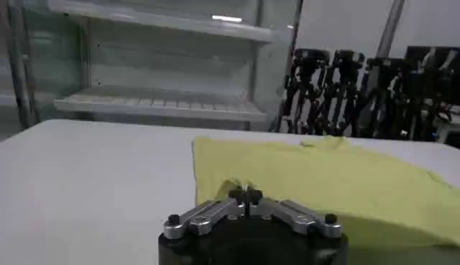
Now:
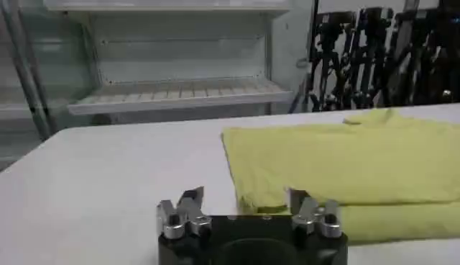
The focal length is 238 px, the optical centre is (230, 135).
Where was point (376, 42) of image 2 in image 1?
[348, 80]
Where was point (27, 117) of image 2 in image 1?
[12, 106]
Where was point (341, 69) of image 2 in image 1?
[314, 100]
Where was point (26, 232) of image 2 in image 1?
[9, 196]
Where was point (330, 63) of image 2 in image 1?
[307, 93]
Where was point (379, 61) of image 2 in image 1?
[350, 97]
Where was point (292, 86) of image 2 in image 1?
[270, 110]
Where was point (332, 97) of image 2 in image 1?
[305, 124]
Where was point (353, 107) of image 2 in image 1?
[324, 136]
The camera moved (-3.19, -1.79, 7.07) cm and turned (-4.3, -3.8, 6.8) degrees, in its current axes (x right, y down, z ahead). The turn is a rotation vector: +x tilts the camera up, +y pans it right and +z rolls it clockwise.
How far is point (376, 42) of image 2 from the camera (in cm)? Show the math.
Same point in image 1: (348, 80)
Lens distortion: small
Without the rotation = (348, 80) rotated by (4.3, 3.8, -6.8) degrees = (362, 43)
Disparity in x = 362 − 376 = -14 px
Pixels from centre = 362 − 230 = 132 px
Depth = (focal length × move right − pixels from centre × move ahead) / disparity = (238 × (-3.19) − 132 × 7.07) / (-14) = (-759.22 − 933.24) / (-14) = -1692.46 / (-14) = 120.9 cm
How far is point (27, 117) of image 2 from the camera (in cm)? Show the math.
Same point in image 1: (12, 106)
Lens distortion: small
Without the rotation = (12, 106) rotated by (4.3, 3.8, -6.8) degrees = (35, 114)
Disparity in x = 35 − 27 = 8 px, too small to triangulate
Depth ≈ 82.0 cm
